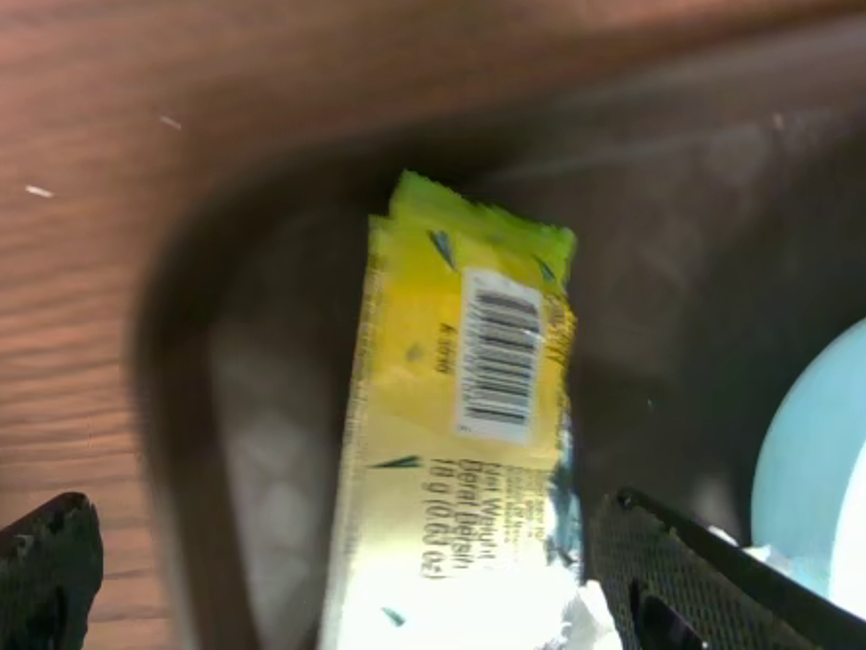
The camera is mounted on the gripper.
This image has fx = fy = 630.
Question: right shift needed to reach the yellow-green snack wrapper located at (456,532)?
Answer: Yes.

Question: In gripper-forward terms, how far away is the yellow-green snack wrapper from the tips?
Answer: 0.015 m.

